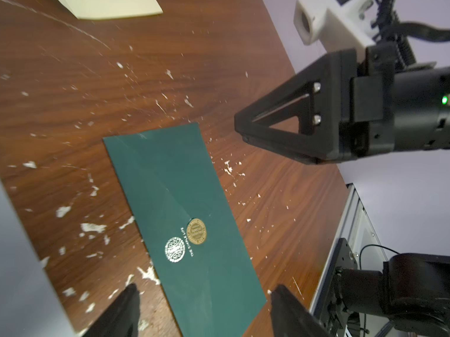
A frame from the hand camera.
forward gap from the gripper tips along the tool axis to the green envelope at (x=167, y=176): 0.115 metres
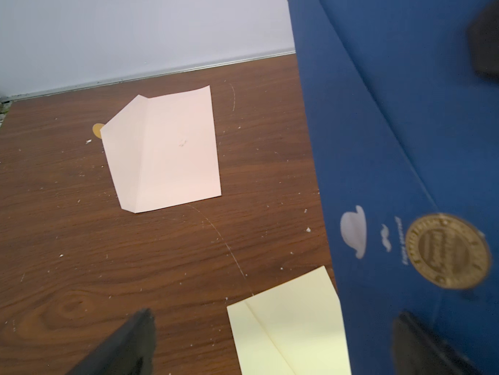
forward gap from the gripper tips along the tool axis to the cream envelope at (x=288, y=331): 0.086 metres
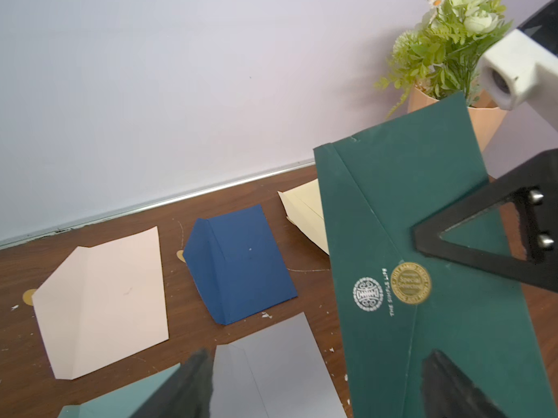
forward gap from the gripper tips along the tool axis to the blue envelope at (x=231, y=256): 0.316 metres
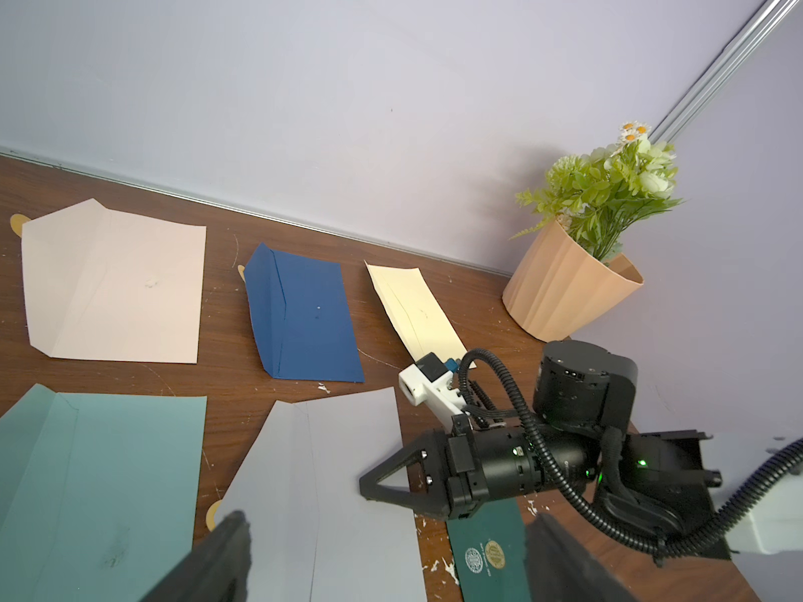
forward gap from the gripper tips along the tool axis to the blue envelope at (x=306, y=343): 0.302 metres
